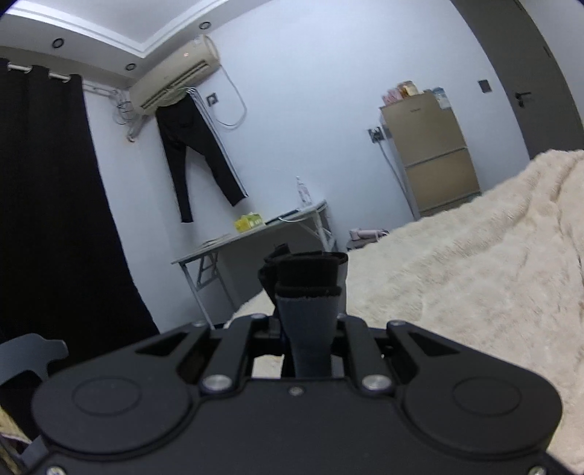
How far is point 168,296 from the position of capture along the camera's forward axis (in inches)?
73.29

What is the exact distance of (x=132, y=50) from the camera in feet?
4.700

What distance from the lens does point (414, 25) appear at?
125.5 centimetres

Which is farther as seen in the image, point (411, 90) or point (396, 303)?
point (411, 90)

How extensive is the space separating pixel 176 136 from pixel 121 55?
915mm

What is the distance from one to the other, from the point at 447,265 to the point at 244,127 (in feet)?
5.266

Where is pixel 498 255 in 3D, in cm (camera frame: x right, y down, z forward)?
(41.5, 2.7, 43.9)

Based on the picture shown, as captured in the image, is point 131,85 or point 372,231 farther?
point 131,85

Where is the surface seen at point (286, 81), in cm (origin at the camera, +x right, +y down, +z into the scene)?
(-6.4, -107.0, 157.3)

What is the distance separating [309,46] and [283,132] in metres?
0.655

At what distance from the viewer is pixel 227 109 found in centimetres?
170.9

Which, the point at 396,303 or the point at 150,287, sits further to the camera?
the point at 150,287

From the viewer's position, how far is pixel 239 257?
1865 mm

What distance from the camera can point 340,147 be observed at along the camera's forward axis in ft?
5.197

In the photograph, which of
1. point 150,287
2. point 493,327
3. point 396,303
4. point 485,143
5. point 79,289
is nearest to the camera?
point 493,327

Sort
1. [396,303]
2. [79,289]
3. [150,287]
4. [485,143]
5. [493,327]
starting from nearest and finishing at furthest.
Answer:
1. [493,327]
2. [396,303]
3. [79,289]
4. [485,143]
5. [150,287]

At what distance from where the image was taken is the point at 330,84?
4.960ft

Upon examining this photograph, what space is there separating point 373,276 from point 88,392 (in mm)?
643

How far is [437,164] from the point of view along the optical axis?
1.123 metres

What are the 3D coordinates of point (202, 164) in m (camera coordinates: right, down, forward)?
(-0.679, -0.561, 1.815)

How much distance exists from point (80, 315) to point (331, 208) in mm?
1607

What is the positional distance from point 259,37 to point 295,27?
10.82 inches

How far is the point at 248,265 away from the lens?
186.1 cm
